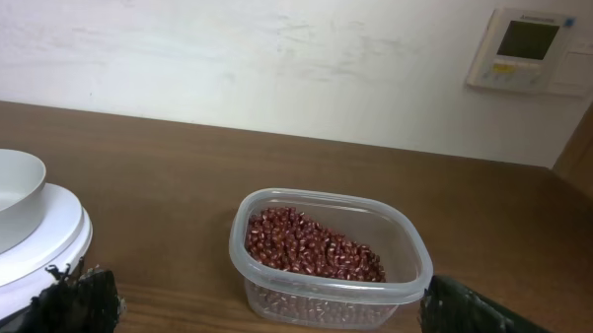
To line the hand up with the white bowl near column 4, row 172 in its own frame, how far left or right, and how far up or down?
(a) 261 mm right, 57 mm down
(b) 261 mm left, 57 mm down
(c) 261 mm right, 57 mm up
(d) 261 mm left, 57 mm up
(b) 261 mm left, 57 mm down

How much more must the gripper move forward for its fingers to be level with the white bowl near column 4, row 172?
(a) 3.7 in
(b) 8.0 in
(b) 8.0 in

